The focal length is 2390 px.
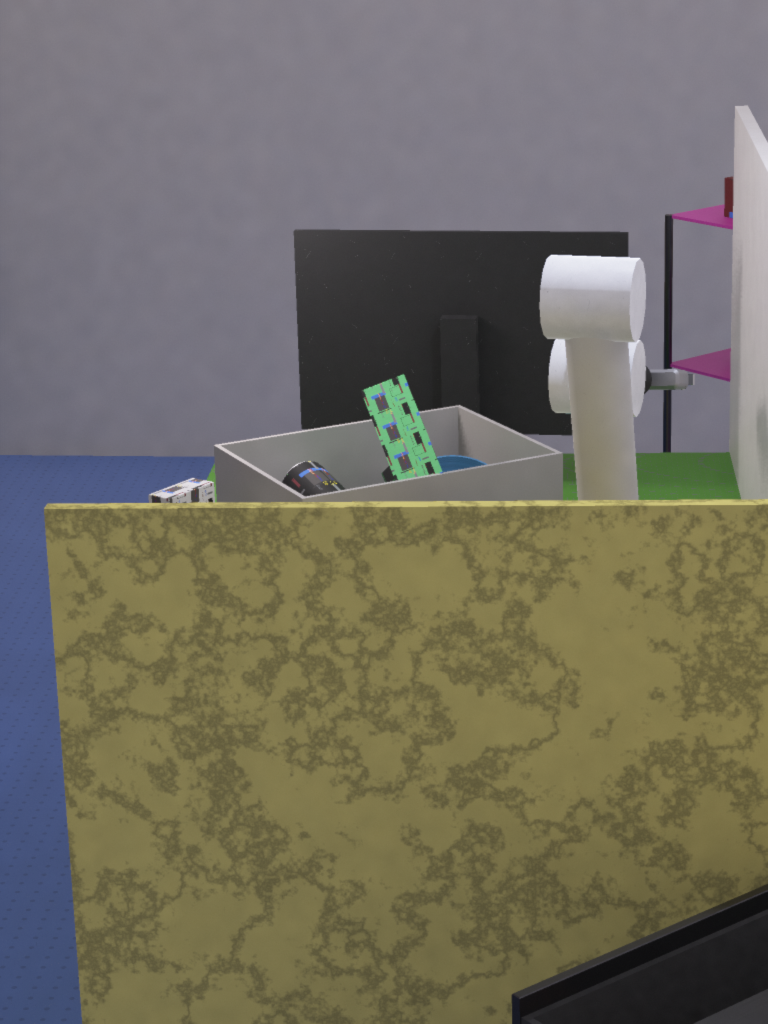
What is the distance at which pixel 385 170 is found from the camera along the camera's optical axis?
6190 mm

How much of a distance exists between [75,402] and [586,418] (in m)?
3.724

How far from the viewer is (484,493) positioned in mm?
3281

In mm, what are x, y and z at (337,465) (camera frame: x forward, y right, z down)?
(3502, -68, -68)

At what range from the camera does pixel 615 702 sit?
2693mm

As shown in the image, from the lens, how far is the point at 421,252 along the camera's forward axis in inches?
143.36

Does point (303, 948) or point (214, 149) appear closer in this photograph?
point (303, 948)

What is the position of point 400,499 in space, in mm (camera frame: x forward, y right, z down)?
(3223, 22, -17)

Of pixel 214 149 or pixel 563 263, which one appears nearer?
pixel 563 263

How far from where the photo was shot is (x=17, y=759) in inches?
179.77

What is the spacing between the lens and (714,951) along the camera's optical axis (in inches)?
99.12

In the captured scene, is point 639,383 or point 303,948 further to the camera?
point 639,383

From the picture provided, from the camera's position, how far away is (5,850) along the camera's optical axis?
418.7 cm

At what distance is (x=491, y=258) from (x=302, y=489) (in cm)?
52.1

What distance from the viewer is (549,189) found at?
6.154 m

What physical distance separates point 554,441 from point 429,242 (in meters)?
2.761

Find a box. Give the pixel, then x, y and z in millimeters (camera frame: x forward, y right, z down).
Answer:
(401, 429), at (3286, 24, -114)

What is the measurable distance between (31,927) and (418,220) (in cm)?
280.3
